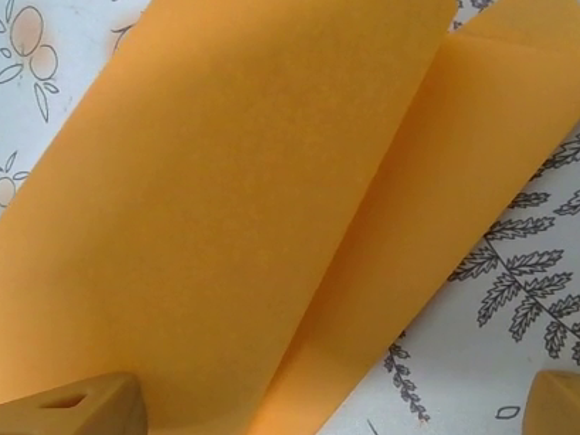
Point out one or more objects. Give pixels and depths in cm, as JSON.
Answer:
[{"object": "folded orange paper", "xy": [236, 184], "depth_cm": 8.7}]

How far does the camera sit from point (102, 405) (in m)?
0.08

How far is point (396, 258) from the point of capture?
0.10 meters

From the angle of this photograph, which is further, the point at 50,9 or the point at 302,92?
the point at 50,9

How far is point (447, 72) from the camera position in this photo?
86mm

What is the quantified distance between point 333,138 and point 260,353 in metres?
0.04

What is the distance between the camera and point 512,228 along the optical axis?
91 millimetres

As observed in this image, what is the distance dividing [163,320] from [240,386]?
0.02m

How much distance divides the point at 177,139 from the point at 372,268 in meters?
0.04

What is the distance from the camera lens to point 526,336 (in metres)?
0.09

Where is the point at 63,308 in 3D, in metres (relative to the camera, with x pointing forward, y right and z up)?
(0.095, -0.037, -0.015)

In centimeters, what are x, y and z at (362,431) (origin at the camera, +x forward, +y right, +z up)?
(10.9, 1.4, -4.1)

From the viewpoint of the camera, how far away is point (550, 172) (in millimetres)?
87

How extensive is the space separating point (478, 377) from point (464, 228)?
27mm

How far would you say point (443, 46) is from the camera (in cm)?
8.5

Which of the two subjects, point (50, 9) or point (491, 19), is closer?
point (491, 19)

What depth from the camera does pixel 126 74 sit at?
0.275 feet

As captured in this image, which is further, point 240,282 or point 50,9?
point 50,9
